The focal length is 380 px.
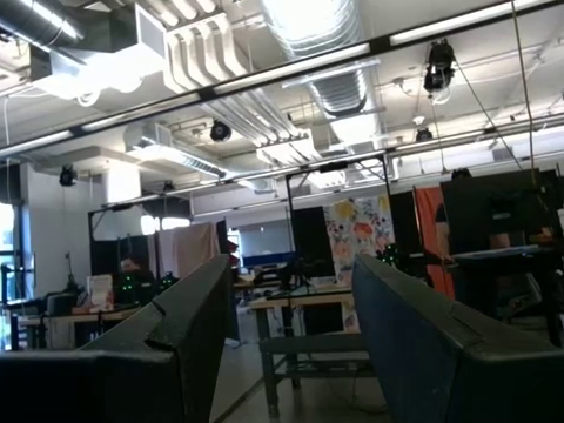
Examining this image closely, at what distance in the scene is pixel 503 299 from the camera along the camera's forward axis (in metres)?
3.266

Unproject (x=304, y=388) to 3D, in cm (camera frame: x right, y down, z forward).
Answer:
(16.3, 128.8, 278.1)

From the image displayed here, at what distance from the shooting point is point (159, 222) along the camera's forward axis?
4.672 m

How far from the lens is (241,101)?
3259 millimetres

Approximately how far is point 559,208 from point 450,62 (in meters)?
1.458

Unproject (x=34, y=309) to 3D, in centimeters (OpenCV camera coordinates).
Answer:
(-201.2, 79.8, 298.6)

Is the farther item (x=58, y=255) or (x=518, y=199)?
(x=58, y=255)

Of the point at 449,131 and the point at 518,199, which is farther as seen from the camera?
the point at 449,131

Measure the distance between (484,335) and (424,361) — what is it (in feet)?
0.040

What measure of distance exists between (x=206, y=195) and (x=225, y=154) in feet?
1.968

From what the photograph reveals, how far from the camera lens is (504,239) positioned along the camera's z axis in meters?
2.781

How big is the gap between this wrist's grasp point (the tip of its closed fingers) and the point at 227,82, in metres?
2.811

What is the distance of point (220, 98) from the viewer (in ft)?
9.186

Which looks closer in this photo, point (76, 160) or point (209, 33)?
point (209, 33)

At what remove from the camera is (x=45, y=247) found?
3962mm

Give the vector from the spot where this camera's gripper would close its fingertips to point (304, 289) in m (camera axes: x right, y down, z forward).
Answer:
(0.132, 0.463, 2.255)

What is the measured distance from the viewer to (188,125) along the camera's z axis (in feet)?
13.335

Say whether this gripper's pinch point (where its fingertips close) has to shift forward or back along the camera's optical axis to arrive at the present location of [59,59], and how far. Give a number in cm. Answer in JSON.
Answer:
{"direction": "forward", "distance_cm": 216.9}

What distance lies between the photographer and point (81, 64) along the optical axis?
2.308 meters

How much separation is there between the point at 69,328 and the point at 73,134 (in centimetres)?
154.6

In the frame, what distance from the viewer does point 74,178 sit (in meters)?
4.477

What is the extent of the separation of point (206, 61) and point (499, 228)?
237.1 cm

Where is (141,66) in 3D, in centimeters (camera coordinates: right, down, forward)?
(-91.0, -93.8, 241.6)

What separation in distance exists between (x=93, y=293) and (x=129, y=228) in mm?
1025

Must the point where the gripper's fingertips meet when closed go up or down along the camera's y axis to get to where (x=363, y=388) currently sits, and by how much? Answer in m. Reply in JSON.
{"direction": "down", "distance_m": 1.223}
